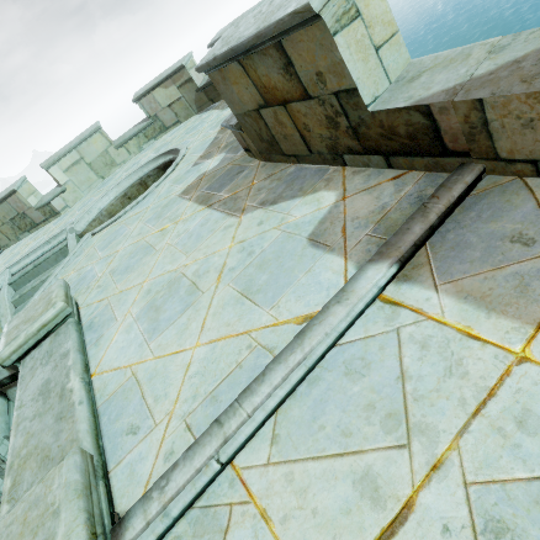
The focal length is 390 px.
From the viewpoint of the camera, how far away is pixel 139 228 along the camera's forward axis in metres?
6.16

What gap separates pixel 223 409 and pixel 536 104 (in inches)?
94.4

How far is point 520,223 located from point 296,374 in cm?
148

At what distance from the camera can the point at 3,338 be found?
14.9 ft

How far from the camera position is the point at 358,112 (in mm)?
3090

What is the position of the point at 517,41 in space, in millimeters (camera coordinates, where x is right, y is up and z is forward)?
(1474, 1379, 2333)

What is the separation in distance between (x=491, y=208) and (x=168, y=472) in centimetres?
238

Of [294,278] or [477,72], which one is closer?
[477,72]

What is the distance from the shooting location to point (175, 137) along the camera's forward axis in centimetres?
1082

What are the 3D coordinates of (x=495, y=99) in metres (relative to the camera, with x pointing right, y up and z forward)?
(1.24, 0.96, 2.19)

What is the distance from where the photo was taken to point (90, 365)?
3761mm

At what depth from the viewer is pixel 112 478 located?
99.8 inches

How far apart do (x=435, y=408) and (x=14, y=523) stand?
85.9 inches

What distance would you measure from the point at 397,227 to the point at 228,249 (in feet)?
5.71

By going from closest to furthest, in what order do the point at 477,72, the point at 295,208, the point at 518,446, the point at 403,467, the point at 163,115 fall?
the point at 518,446 < the point at 403,467 < the point at 477,72 < the point at 295,208 < the point at 163,115

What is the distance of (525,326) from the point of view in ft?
6.01

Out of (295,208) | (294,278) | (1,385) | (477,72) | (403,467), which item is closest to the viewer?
(403,467)

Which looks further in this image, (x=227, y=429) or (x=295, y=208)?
(x=295, y=208)

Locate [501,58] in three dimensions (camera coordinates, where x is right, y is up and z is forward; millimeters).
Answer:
(1375, 1274, 2333)

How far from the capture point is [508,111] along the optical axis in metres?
2.19

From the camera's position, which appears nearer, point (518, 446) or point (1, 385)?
point (518, 446)

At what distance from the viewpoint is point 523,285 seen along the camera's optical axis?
1.97 meters

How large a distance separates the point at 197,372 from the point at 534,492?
1.95 meters
